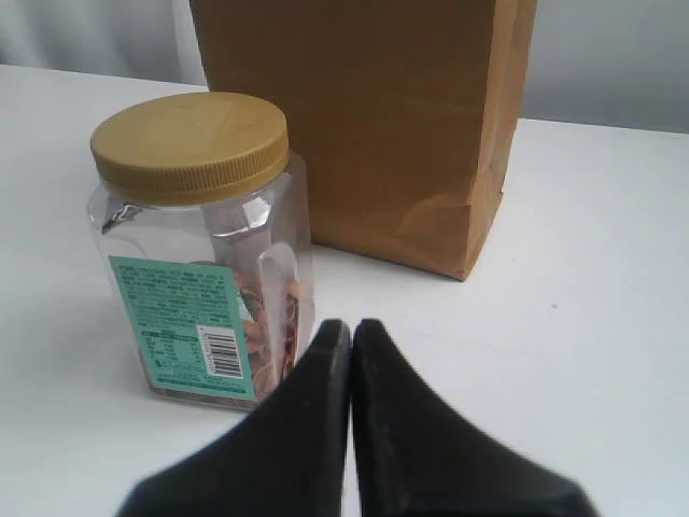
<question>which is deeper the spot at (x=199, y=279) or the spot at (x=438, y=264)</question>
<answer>The spot at (x=438, y=264).</answer>
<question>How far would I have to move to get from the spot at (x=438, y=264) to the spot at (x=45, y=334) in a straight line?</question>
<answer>28.7cm.</answer>
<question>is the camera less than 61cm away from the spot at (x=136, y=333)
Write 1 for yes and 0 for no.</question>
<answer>1</answer>
